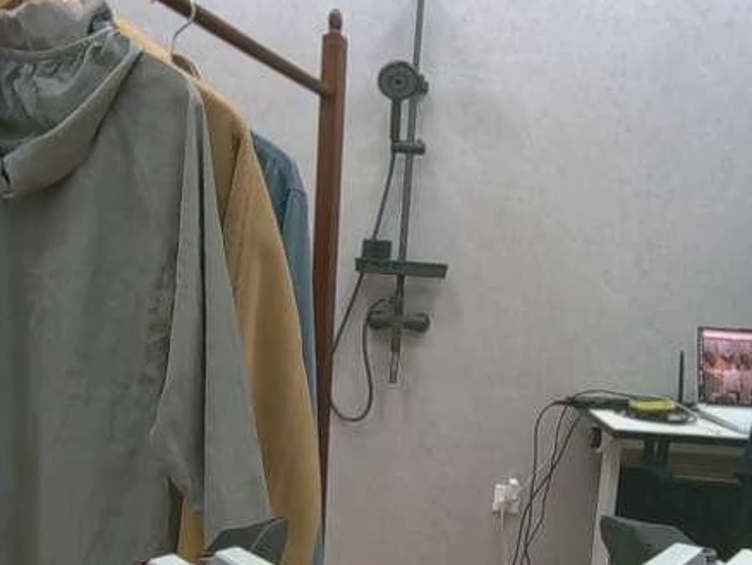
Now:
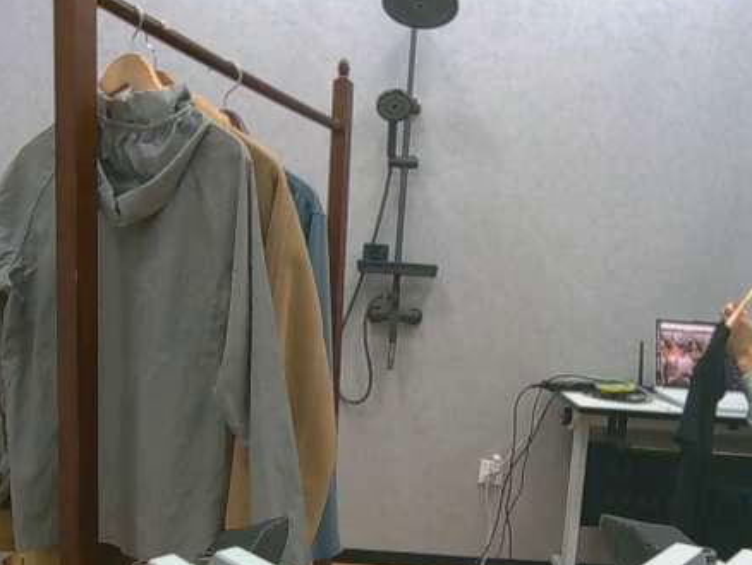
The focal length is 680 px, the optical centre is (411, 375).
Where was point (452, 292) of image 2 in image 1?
[463, 295]
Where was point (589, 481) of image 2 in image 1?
[621, 512]
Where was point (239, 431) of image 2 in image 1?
[189, 491]
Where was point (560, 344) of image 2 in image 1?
[586, 354]
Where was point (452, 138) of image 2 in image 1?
[464, 120]
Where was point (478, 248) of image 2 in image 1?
[493, 245]
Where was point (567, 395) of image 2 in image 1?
[596, 414]
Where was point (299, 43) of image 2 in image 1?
[290, 12]
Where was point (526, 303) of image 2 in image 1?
[547, 307]
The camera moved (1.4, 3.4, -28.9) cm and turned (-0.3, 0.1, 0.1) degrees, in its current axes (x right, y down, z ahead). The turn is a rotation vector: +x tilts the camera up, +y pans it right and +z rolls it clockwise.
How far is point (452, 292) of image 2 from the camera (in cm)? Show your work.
Same point in image 1: (463, 295)
Lens distortion: small
With the camera's turn undone = (463, 295) rotated by (0.3, -0.1, -0.1) degrees = (462, 291)
Disparity in x = 462 - 452 = 10 px
Pixels from centre = 462 - 411 = 51 px
Depth = (focal length · move right - pixels from centre · move ahead) / disparity = (680 · 1.4 - 51 · (-28.9)) / 10 = (952 - (-1473.9)) / 10 = 2425.9 / 10 = 242.6 cm
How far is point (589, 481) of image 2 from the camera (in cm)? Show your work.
Same point in image 1: (621, 512)
Lens distortion: small
With the camera's turn undone = (621, 512) rotated by (0.3, -0.1, -0.1) degrees = (620, 508)
Disparity in x = 620 - 589 = 31 px
Pixels from centre = 620 - 411 = 209 px
Depth = (focal length · move right - pixels from centre · move ahead) / disparity = (680 · 1.4 - 209 · (-28.9)) / 31 = (952 - (-6040.1)) / 31 = 6992.1 / 31 = 225.6 cm
